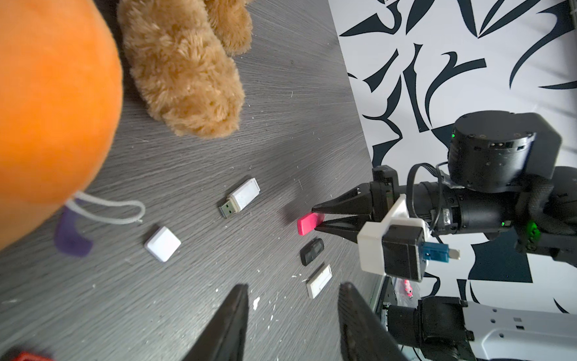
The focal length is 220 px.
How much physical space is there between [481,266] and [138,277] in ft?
2.660

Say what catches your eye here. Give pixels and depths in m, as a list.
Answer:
- white bracket (392, 221): 0.189 m
- blue plug (435, 251): 0.165 m

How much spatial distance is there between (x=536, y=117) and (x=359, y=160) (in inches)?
14.61

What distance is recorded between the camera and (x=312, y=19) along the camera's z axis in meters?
0.483

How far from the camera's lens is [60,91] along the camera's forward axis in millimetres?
69

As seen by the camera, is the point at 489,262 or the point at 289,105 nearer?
the point at 289,105

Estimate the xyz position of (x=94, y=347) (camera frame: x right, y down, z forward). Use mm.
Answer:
(-109, 88, 128)

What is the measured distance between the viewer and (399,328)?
423 mm

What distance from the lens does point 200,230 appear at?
0.622ft

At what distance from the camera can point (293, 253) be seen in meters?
0.286

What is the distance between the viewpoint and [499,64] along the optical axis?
499 millimetres

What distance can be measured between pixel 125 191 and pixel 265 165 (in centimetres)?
14.9

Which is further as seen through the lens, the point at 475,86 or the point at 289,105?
the point at 475,86

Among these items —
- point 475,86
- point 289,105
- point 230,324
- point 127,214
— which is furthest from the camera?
point 475,86

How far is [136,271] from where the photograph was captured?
14.9 centimetres

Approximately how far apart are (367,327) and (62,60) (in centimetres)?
12.3

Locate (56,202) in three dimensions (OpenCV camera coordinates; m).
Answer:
(-0.086, 0.008, 0.083)

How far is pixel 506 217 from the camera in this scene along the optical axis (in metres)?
0.223
